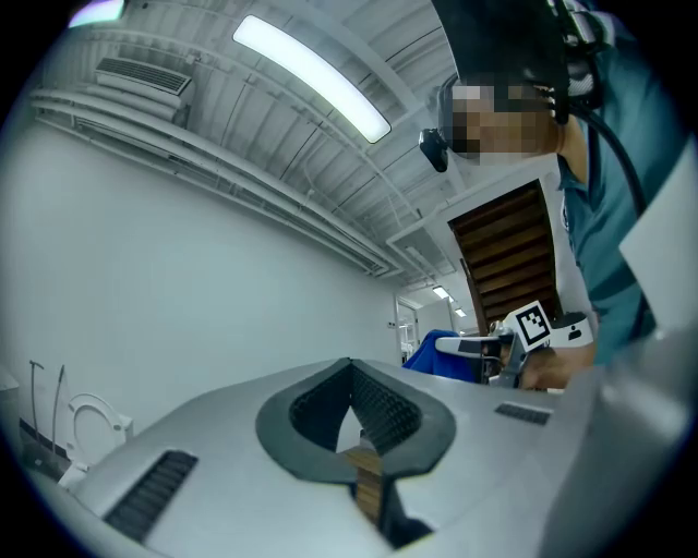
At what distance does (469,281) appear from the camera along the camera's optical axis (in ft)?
9.437

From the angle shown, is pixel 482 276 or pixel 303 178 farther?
pixel 482 276

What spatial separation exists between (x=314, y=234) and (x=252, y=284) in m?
0.886

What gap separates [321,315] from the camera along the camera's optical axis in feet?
5.802

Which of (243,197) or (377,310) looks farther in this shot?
(377,310)

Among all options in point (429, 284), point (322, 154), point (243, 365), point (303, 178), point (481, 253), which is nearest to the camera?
point (243, 365)

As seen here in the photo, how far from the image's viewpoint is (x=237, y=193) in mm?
1390

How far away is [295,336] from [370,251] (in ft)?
4.600

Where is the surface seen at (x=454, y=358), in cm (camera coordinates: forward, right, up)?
(23.5, 17.7, -13.2)

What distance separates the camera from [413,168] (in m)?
1.454

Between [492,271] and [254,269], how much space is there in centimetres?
292.5

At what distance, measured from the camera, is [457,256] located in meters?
2.386

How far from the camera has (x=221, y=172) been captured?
1.053m

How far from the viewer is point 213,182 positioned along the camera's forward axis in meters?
1.248

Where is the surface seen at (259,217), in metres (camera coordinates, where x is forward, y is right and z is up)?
(1.595, -0.973, 0.675)

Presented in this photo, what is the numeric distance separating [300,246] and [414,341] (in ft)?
9.961

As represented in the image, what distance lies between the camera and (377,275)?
2.713 m
